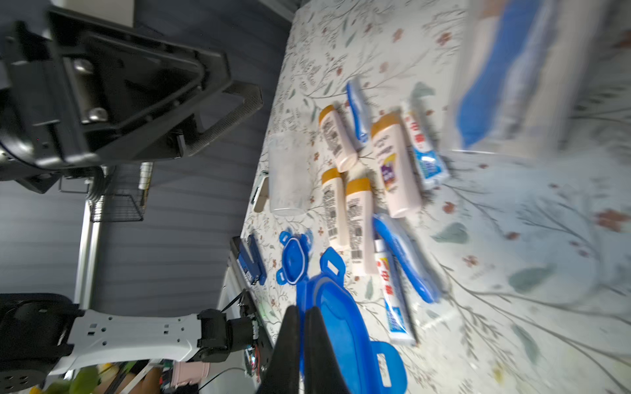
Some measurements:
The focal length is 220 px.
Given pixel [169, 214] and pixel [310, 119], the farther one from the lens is pixel [169, 214].
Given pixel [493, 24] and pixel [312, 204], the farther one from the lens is pixel [312, 204].
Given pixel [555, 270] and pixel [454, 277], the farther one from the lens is pixel [454, 277].
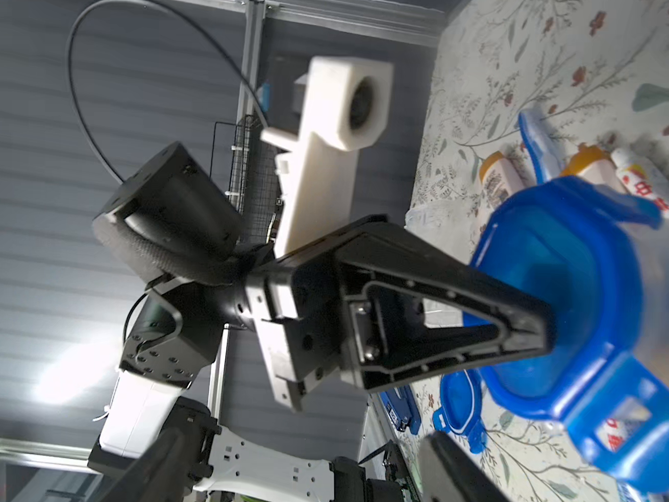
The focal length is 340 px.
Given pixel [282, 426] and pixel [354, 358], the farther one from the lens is pixel [282, 426].
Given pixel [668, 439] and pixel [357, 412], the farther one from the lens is pixel [357, 412].
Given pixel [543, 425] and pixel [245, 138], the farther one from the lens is pixel [245, 138].
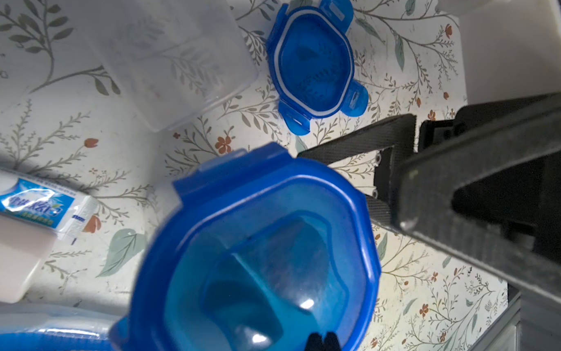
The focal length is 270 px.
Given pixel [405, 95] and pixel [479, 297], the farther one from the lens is pixel [479, 297].
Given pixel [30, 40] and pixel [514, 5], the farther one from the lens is pixel [30, 40].
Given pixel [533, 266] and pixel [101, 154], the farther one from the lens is pixel [101, 154].
